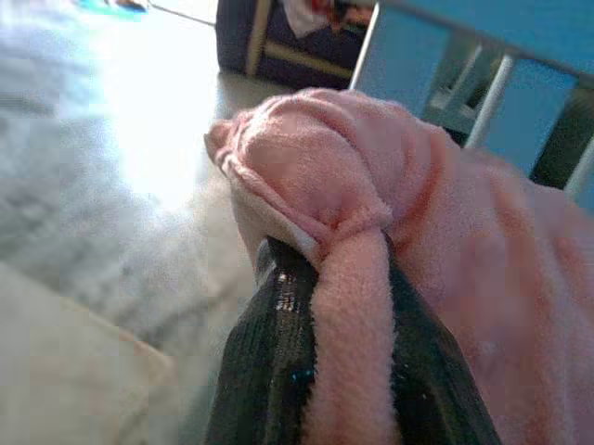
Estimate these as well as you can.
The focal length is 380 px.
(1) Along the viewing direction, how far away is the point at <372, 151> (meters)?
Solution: The point at <372, 151> sits about 0.095 m away.
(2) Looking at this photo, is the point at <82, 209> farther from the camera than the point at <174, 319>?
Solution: Yes
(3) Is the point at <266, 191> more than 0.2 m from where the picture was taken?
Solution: No
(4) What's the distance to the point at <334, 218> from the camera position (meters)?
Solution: The camera is 0.074 m from the point at <334, 218>.
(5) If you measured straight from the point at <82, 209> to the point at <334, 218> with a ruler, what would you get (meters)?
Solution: Estimated: 0.721 m.
